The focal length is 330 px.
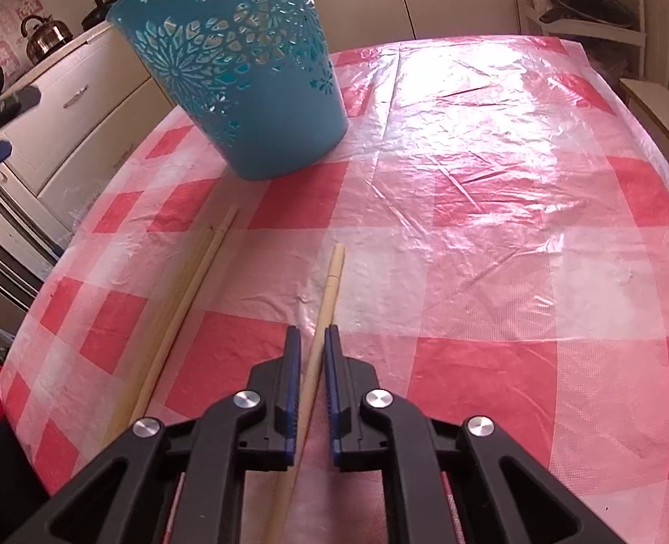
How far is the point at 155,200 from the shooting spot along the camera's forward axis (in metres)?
0.258

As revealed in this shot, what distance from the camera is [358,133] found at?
0.214 meters

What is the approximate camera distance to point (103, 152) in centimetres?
95.5

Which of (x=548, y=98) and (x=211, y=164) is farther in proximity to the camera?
(x=211, y=164)

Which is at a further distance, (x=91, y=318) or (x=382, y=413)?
(x=91, y=318)

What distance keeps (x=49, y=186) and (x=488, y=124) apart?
1232 millimetres

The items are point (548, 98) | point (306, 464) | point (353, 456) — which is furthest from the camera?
point (548, 98)

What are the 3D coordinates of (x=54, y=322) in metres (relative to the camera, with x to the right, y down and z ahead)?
(-0.251, 0.049, 0.208)

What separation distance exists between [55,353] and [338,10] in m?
1.141

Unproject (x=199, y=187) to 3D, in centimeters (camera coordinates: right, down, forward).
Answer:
(-11.0, -6.9, 24.2)

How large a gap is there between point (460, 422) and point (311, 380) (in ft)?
0.193

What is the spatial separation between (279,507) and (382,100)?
0.267 metres

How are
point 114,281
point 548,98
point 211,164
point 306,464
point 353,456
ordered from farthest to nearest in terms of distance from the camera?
point 211,164
point 114,281
point 548,98
point 306,464
point 353,456

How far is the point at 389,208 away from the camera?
0.165m

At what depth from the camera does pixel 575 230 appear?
11.8 centimetres

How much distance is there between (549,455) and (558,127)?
0.185 m

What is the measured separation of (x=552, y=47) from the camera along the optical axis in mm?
211

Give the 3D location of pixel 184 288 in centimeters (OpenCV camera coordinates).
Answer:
(-8.7, 1.0, 17.6)

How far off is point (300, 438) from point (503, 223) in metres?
0.126

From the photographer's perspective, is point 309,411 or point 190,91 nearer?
point 309,411

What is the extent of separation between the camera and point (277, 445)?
70 millimetres

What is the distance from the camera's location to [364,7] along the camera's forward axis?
78.1 cm

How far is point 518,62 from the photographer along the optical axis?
20.9 cm
